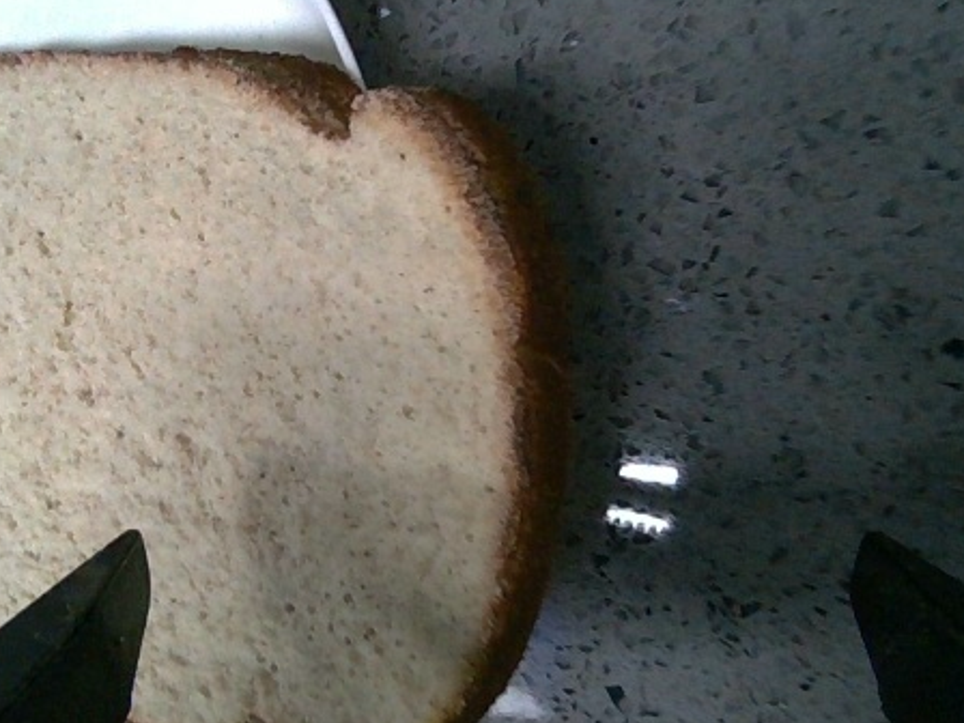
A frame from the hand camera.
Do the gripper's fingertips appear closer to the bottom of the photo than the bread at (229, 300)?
Yes.
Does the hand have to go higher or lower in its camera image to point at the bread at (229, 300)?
Up.
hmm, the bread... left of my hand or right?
Left.
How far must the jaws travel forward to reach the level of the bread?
33 millimeters.
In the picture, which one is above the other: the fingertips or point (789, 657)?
The fingertips.
